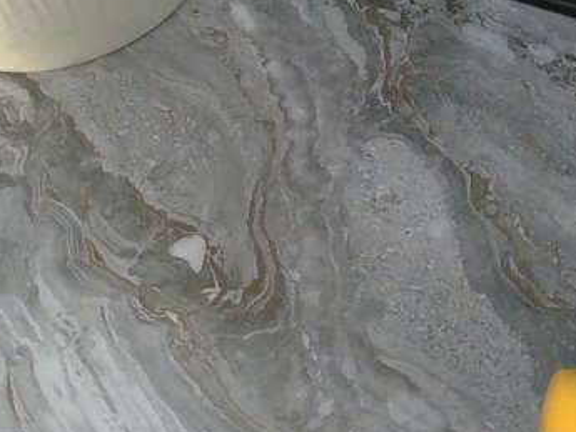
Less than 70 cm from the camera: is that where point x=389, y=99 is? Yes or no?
yes
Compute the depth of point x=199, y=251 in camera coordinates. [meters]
0.343 m
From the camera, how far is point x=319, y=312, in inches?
12.6 in
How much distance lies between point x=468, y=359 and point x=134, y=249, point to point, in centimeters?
17.3 cm
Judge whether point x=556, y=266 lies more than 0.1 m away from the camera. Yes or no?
yes
